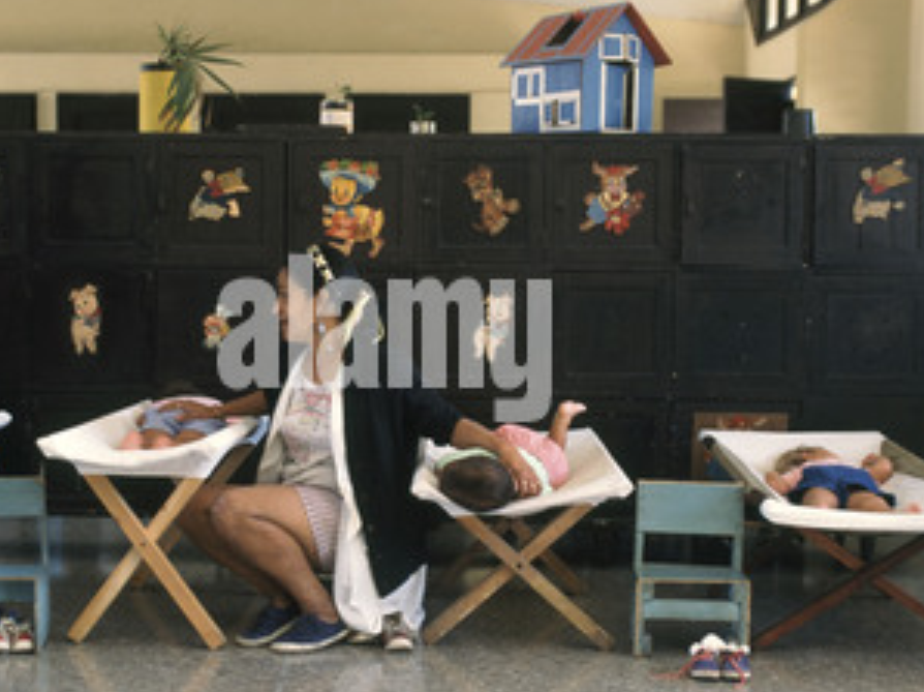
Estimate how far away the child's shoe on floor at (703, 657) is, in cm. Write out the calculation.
Endpoints: (708, 633), (708, 681)
True size ≈ 14.2 cm
Apparent size = 681 − 633 = 48 px
Focal length ≈ 1500 px
Distance from the camera = focal length × true size / apparent size = 1500 × 14.2 / 48 = 443.8 cm
